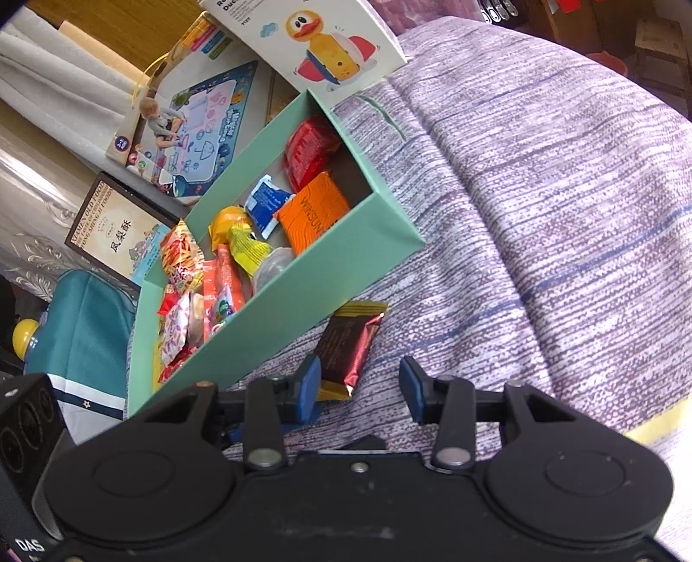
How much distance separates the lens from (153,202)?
525 mm

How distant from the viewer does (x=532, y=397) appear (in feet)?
0.251

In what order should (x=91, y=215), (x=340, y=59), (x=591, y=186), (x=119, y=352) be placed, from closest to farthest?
(x=591, y=186), (x=340, y=59), (x=91, y=215), (x=119, y=352)

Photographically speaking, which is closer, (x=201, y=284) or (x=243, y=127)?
(x=201, y=284)

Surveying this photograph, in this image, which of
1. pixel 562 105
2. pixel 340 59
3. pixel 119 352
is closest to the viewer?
pixel 562 105

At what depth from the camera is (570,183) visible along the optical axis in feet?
0.505

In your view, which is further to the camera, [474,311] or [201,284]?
[201,284]

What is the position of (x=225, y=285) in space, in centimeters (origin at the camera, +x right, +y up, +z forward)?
(-13.4, 0.0, 30.7)

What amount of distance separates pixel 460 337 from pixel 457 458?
11.4 centimetres

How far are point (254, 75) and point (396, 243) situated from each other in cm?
37.7

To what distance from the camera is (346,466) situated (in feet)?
0.177

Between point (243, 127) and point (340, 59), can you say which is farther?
point (243, 127)

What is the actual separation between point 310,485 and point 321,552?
1.5 cm

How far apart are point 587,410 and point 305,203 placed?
9.81 inches

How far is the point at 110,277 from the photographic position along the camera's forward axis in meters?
0.561

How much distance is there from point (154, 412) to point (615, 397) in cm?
17.4

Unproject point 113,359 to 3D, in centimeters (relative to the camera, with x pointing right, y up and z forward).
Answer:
(-50.3, -15.2, 50.7)

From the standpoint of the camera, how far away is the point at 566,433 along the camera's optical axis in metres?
0.055

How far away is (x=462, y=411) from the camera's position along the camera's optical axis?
0.241 ft

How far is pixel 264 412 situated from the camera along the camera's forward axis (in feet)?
0.236

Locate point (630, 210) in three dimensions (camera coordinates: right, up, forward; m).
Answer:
(0.149, 0.042, 0.125)

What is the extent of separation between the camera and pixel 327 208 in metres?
0.241

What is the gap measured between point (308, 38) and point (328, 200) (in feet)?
0.759
